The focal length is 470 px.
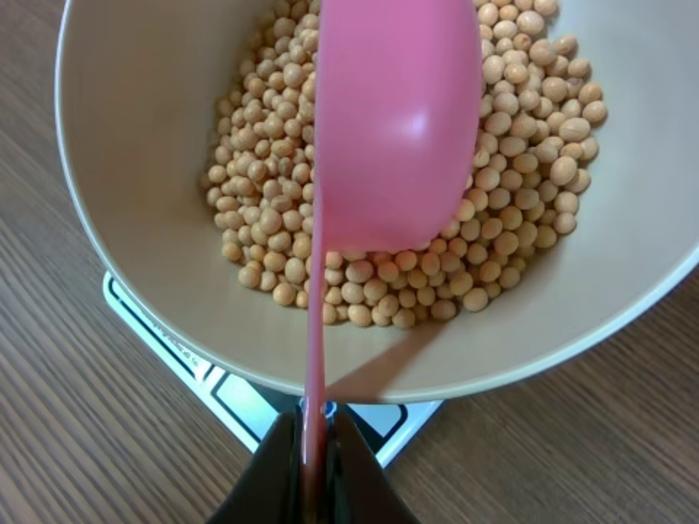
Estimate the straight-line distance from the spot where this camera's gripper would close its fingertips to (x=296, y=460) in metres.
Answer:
0.022

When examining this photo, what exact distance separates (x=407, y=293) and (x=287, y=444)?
75mm

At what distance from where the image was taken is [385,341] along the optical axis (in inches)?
5.31

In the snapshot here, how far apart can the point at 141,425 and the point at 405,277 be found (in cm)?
16.2

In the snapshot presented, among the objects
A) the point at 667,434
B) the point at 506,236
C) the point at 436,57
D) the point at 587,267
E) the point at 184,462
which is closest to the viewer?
the point at 436,57

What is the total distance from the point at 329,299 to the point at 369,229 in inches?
1.79

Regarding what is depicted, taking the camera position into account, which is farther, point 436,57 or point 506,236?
point 506,236

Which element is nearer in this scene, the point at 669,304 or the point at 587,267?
the point at 587,267

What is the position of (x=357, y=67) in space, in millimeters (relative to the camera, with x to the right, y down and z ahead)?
(1, -38, 93)

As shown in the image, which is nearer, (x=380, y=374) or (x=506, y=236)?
(x=380, y=374)

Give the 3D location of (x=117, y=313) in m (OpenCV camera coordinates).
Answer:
(-0.118, 0.026, 0.232)

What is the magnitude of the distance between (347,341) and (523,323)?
4.8 centimetres

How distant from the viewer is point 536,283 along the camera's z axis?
132 mm

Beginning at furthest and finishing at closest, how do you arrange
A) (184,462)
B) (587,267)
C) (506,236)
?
(184,462) > (506,236) > (587,267)

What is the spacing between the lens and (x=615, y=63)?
137mm

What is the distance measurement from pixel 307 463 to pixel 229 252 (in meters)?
0.090

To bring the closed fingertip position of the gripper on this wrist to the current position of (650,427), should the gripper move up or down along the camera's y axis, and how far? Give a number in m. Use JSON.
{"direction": "down", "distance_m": 0.026}

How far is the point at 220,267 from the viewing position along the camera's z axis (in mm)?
150

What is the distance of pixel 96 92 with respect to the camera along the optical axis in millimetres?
132

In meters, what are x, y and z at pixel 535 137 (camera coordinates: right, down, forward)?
(0.056, -0.038, 0.146)

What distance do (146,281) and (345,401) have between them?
6.0cm

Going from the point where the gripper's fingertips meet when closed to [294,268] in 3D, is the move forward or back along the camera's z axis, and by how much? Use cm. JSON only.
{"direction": "forward", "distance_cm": 5.5}

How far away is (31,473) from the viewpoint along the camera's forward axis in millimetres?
236

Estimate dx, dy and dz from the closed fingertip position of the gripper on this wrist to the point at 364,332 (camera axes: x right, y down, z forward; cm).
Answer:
(1.1, -1.4, 4.7)

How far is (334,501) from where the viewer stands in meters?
0.068

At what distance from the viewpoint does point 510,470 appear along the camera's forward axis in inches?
7.38

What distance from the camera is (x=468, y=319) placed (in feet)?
0.448
